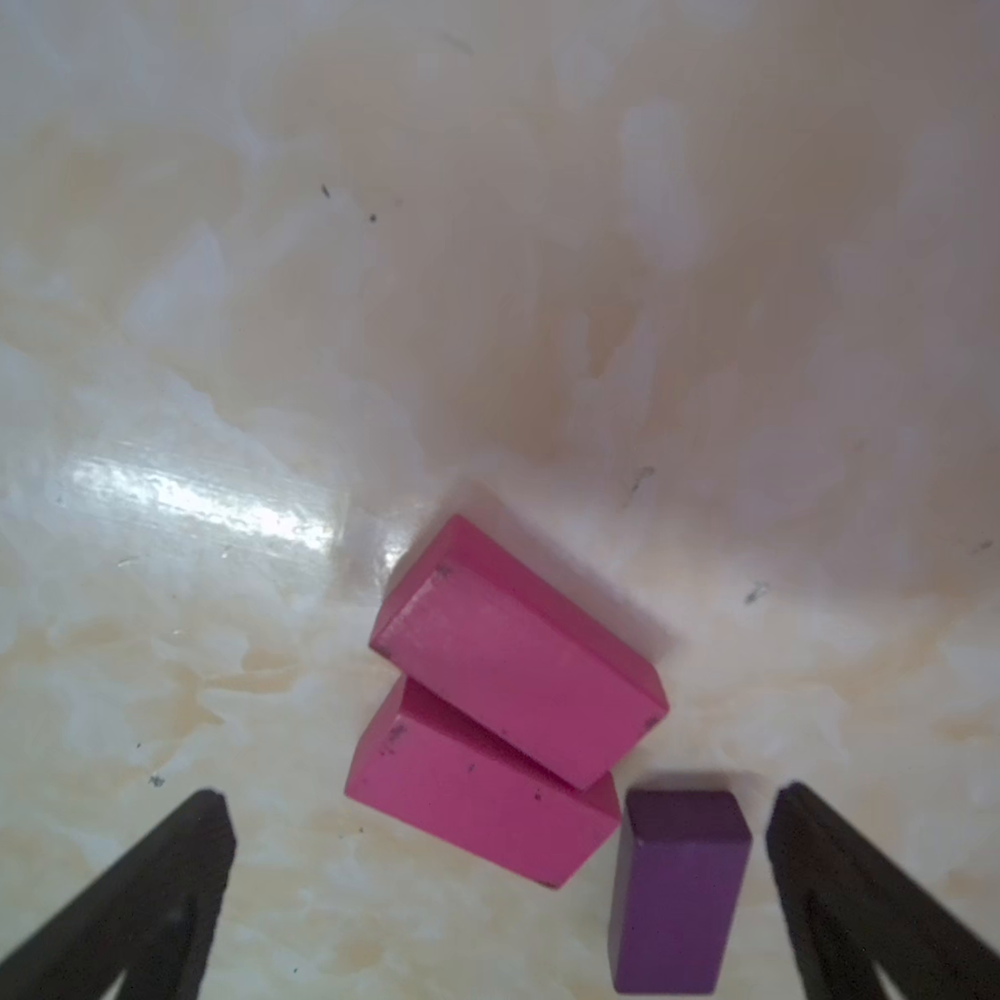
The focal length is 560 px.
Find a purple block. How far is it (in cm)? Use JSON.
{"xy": [683, 835], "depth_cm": 13.9}
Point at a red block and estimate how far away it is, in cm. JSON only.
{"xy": [433, 768], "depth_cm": 12.7}
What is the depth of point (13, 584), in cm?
12.6
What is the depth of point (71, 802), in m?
0.152
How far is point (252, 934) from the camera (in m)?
0.172
